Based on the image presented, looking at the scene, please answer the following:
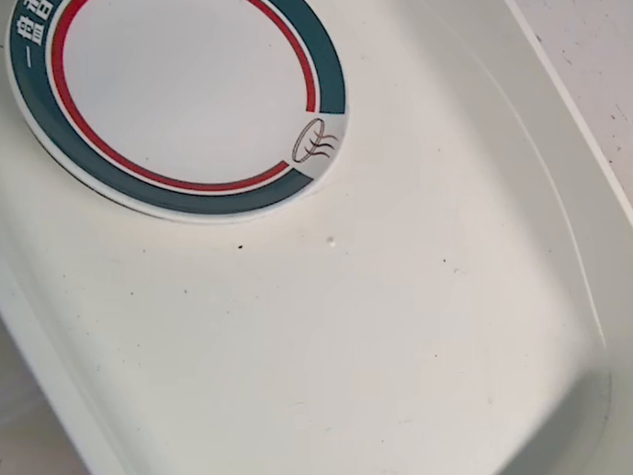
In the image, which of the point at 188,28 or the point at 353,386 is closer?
the point at 353,386

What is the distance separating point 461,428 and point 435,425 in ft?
0.060

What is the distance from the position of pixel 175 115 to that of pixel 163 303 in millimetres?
101

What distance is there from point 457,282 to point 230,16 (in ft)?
0.708

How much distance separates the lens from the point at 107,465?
26.3 centimetres

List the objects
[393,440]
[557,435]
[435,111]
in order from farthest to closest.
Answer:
[435,111], [557,435], [393,440]

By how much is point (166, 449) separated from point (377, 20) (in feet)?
0.990

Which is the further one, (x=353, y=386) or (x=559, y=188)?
(x=559, y=188)

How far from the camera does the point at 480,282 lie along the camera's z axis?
42.5 centimetres

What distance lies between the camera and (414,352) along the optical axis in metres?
0.395

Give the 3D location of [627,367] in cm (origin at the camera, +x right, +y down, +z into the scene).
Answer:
(22.1, 8.9, 40.3)

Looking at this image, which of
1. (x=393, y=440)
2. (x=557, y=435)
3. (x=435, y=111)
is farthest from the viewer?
(x=435, y=111)

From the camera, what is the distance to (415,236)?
42.4cm

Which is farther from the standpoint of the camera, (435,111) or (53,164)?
(435,111)

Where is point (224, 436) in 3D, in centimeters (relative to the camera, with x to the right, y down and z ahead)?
(-4.1, 9.7, 35.2)

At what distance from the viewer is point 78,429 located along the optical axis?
0.869ft

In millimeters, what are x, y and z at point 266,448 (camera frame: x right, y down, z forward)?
(-21, 106, 355)

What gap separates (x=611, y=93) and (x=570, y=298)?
0.236 meters

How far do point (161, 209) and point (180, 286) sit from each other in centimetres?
4.1

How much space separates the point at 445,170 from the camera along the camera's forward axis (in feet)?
1.470

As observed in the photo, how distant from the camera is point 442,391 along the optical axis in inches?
15.40

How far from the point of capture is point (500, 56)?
1.388 feet

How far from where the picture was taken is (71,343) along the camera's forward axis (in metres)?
0.350
